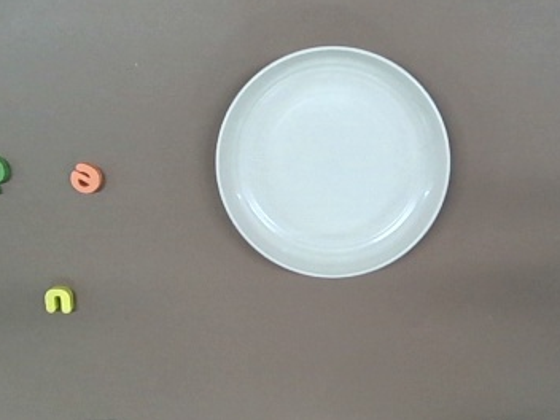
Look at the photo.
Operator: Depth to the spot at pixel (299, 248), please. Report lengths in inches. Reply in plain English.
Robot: The spot at pixel (299, 248) appears at a camera distance of 21.9 in.
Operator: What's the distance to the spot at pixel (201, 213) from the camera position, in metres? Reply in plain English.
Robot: Along the camera's viewing axis, the spot at pixel (201, 213) is 0.566 m out.
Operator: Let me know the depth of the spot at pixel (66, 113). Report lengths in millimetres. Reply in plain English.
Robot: The distance between the lens and the spot at pixel (66, 113) is 554 mm.
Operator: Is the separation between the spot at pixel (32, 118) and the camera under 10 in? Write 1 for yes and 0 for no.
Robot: 0
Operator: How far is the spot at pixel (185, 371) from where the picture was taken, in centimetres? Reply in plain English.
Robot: The estimated depth of the spot at pixel (185, 371) from the camera is 60.5 cm.
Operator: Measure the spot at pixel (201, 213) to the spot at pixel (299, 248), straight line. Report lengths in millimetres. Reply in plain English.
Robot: The 3D distance between the spot at pixel (201, 213) and the spot at pixel (299, 248) comes to 94 mm.
